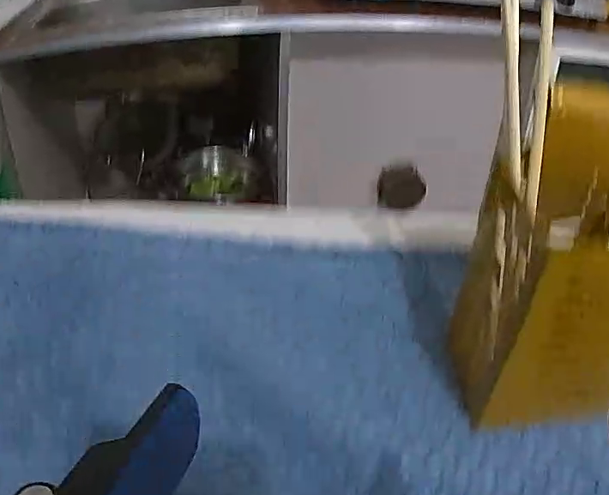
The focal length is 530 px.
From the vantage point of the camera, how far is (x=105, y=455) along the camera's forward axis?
8.4 centimetres

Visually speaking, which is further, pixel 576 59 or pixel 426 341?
pixel 576 59

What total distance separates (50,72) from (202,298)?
853 mm

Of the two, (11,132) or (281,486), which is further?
(11,132)

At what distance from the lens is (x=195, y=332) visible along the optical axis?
31.7 cm

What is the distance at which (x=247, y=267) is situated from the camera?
0.36 meters

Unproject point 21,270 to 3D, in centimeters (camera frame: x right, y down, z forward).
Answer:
(-21.2, 1.7, 35.4)

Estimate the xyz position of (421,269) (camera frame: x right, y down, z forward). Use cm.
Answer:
(8.2, 1.6, 36.5)

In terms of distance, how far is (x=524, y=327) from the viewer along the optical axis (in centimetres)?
21.0

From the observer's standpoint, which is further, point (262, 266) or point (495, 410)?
point (262, 266)

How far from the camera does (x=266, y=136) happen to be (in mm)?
1219

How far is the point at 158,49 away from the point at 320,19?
325mm

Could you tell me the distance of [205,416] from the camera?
0.885ft

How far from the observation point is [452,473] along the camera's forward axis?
24.2 centimetres

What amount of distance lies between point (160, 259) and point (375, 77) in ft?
2.75

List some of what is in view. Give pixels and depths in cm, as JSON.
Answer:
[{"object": "blue towel", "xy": [102, 351], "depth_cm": 30.1}, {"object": "yellow perforated utensil holder", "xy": [608, 334], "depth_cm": 21.4}, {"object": "sink", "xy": [136, 8], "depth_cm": 100.3}]

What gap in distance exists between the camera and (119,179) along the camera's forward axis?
1.44 m

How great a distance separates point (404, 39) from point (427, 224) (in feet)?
2.46
